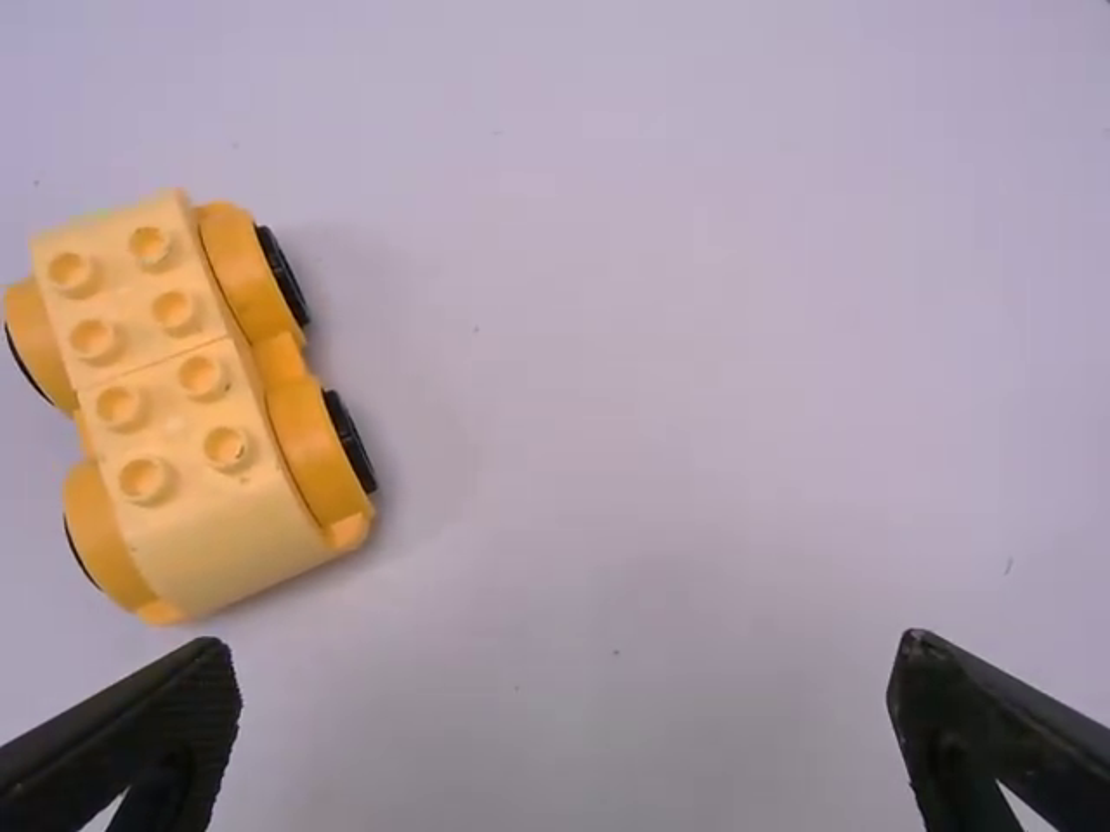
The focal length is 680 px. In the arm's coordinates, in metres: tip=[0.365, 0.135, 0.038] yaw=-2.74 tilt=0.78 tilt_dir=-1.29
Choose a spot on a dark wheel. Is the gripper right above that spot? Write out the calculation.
Dark wheel: pixel (340, 416)
Going straight down, the gripper lands at: (525, 663)
Error right in the picture ≈ -0.044 m
Error up in the picture ≈ 0.052 m
Picture right, in the arm's axes = (cos(yaw), sin(yaw)) = (cos(-2.74), sin(-2.74)) = (-0.920, -0.391)
Picture up, in the arm's axes = (-sin(yaw), cos(yaw)) = (0.391, -0.920)
Move = error right × picture right + error up × picture up = -0.044 × (-0.920, -0.391) + 0.052 × (0.391, -0.920) = (0.061, -0.031) m
Target = tip + move = (0.365, 0.135) + (0.061, -0.031) = (0.426, 0.104) m
Length of the move = √(0.061² + (-0.031)²) = 0.068 m
Lined up (within 0.02 m)? 0.068 ≥ 0.02, so no
